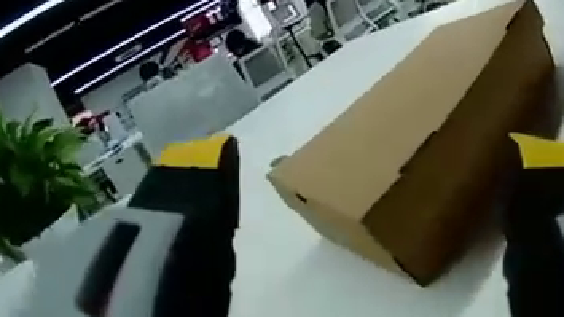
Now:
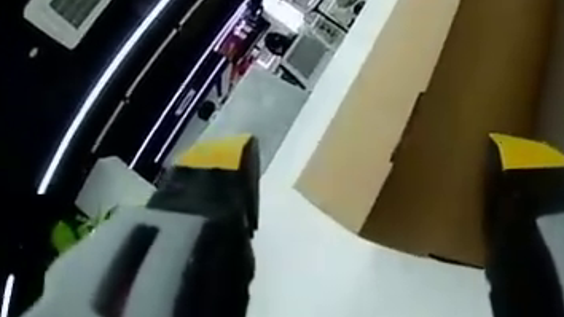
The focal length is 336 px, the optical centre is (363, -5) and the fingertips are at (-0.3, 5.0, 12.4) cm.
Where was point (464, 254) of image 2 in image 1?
[416, 265]
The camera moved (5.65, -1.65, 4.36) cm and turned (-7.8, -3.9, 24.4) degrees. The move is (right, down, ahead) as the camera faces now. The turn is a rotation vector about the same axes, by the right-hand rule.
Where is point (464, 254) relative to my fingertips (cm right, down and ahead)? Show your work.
Match in image 1: (416, 265)
Lens distortion: noticeable, but triangulation still works here
Without the rotation = (416, 265) rotated by (7.8, 3.9, -24.4) degrees = (525, 157)
Disparity in y = 157 - 254 = -97 px
Pixels from centre = 157 - (-5) = 162 px
Depth = (focal length * move down - pixels from centre * move ahead) / disparity = (336 * (-1.65) - 162 * 4.36) / (-97) = (-554.4 - 706.32) / (-97) = -1260.72 / (-97) = 13.0 cm
Right of the camera: about 5.2 cm
Down from the camera: about 13.4 cm
Offset = (right, down, depth) - fingertips = (5.2, 13.4, 13.0) - (-0.3, 5.0, 12.4) = (5.5, 8.4, 0.6) cm
Would closing now pinch that exact spot? no
